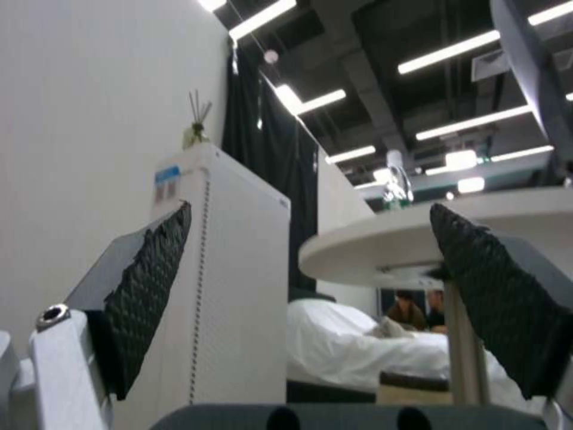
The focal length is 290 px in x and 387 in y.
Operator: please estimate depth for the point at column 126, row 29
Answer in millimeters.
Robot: Depth: 1304 mm.
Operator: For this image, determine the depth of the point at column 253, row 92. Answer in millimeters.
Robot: Depth: 1972 mm.
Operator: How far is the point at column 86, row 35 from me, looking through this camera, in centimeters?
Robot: I'd estimate 116.7 cm.
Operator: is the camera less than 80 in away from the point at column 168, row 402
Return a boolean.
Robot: true
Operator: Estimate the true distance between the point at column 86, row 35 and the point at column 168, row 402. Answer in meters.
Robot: I get 1.122 m.
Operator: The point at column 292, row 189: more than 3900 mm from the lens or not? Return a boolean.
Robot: false
